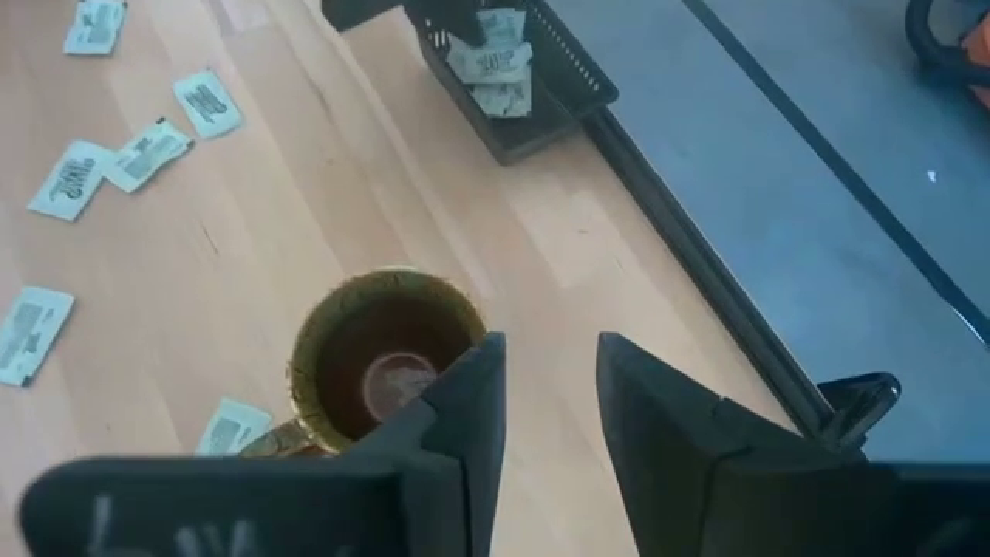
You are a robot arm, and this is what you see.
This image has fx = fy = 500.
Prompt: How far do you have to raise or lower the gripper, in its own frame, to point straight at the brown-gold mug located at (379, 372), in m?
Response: down 0.128

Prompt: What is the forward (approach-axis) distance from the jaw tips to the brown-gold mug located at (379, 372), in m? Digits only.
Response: 0.201

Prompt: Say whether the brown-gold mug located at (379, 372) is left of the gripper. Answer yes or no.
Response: yes

